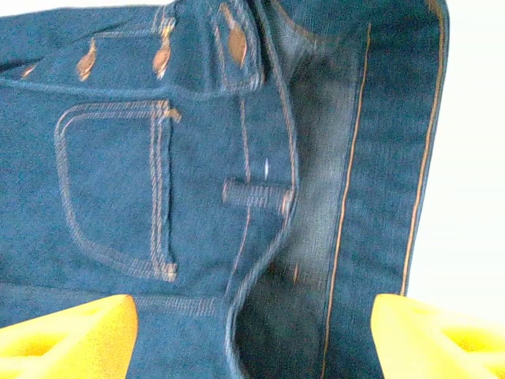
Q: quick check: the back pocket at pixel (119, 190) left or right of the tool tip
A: Left for the back pocket at pixel (119, 190).
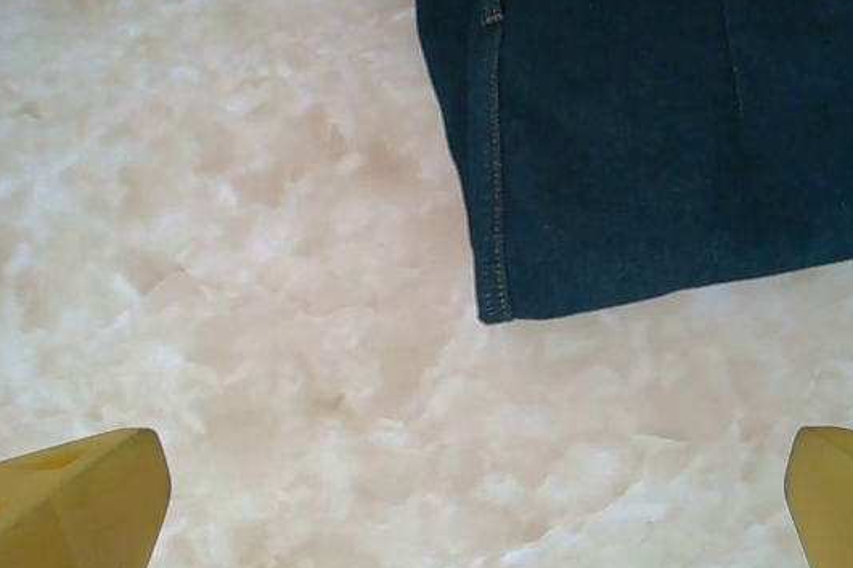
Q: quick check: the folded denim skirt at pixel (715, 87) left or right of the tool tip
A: Right for the folded denim skirt at pixel (715, 87).
